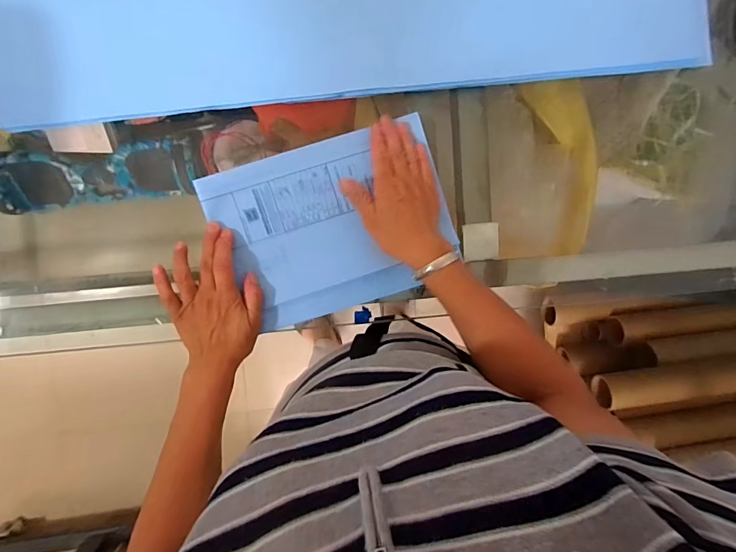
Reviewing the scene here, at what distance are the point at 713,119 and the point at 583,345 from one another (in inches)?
26.57

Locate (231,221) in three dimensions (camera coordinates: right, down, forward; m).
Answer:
(-0.173, -0.070, 0.529)

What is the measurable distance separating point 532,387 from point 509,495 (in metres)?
0.186

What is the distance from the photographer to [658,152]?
1.011 m

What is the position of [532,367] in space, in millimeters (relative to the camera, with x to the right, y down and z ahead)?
(166, 93, 422)

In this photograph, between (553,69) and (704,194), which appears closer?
(553,69)

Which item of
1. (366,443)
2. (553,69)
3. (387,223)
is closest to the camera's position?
(366,443)

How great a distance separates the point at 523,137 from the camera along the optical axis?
2.194ft

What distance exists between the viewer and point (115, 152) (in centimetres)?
123.5

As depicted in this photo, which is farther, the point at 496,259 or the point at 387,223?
the point at 496,259

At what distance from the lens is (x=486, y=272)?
0.575m

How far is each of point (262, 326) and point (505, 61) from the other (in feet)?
1.812

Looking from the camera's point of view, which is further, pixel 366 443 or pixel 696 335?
pixel 696 335

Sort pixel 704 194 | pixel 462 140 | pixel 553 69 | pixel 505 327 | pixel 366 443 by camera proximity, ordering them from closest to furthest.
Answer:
pixel 366 443 < pixel 505 327 < pixel 462 140 < pixel 553 69 < pixel 704 194

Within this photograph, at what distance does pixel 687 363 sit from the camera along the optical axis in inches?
40.53

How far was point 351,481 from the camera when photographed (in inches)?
11.49

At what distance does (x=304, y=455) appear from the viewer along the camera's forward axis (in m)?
0.323

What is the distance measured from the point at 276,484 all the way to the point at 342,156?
0.382 m

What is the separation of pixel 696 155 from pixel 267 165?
3.382 feet

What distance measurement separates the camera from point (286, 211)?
533mm

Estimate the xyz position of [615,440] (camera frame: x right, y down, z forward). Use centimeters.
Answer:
(17.9, 11.9, 30.2)

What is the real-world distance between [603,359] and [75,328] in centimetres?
128.5

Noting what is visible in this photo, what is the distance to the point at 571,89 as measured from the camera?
685 millimetres
